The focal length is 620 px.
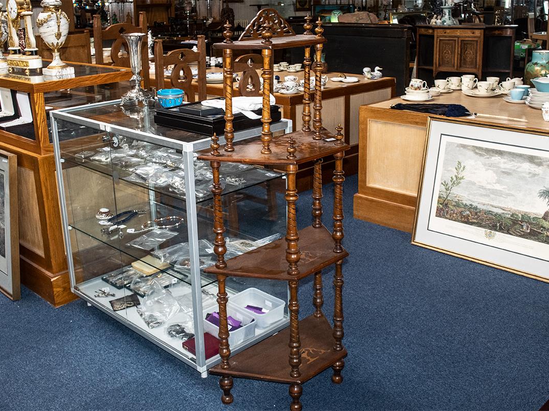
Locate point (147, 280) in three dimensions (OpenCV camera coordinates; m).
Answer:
(-0.64, 0.38, 3.12)

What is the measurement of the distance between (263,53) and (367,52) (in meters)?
6.19

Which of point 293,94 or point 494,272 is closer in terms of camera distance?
point 494,272

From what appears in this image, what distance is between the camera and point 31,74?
134 inches

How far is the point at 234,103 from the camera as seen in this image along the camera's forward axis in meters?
2.65

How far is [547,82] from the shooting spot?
159 inches

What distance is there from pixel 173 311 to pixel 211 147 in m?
1.04

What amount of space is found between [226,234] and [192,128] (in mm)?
540

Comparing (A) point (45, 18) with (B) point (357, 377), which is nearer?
(B) point (357, 377)

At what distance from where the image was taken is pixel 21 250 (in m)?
3.59

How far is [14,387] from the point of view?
2.68 metres

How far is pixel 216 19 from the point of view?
12.1 meters

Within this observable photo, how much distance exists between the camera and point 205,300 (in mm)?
2886

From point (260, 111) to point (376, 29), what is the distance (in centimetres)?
572

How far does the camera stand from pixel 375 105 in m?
4.35

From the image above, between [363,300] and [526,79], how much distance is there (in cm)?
247

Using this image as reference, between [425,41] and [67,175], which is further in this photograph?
[425,41]

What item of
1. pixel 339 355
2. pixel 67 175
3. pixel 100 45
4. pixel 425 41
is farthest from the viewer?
pixel 425 41

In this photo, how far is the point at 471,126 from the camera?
3.75 metres

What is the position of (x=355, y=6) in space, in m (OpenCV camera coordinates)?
(1.81, -4.45, 13.91)

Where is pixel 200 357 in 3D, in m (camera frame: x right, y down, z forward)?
(-0.31, 0.64, 2.61)

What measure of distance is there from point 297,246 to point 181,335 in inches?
35.7

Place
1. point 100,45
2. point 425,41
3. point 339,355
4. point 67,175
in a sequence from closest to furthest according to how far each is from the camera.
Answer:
point 339,355
point 67,175
point 100,45
point 425,41
